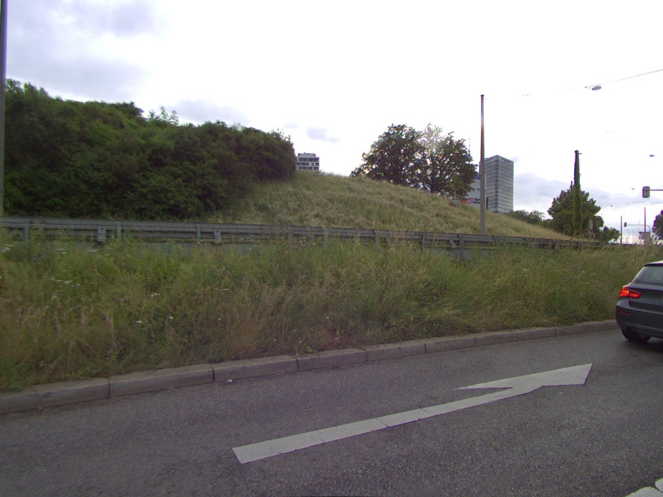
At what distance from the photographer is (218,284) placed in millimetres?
6284

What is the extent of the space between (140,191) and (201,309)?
59.2 ft

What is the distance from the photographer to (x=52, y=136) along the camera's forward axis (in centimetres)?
1985

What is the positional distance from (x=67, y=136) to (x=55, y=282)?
17975 mm

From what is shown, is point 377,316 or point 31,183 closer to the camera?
point 377,316

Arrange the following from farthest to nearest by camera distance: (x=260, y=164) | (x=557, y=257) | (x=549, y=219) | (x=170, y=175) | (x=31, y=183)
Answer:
(x=549, y=219), (x=260, y=164), (x=170, y=175), (x=31, y=183), (x=557, y=257)

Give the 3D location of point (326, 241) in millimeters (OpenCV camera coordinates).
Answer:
(-91, -131, 7719)

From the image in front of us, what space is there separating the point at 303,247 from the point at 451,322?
2897mm

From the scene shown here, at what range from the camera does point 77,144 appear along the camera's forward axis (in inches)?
818

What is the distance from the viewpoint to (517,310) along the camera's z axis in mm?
7580

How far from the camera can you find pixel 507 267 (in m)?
8.71

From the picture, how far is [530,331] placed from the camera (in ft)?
23.0

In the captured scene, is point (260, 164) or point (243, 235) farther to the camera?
point (260, 164)

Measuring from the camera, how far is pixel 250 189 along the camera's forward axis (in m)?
29.6

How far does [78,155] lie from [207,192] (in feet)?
22.1

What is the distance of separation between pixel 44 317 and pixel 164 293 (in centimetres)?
155

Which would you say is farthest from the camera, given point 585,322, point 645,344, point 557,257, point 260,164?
point 260,164

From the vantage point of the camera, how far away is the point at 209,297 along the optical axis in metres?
5.77

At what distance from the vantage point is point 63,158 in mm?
19665

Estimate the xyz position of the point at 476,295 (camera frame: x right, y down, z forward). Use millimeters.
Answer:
(2614, 820, 7306)

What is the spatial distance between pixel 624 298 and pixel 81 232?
891cm

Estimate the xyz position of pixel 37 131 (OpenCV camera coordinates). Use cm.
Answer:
(-1316, -502, 1851)

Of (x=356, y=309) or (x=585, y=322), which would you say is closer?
(x=356, y=309)
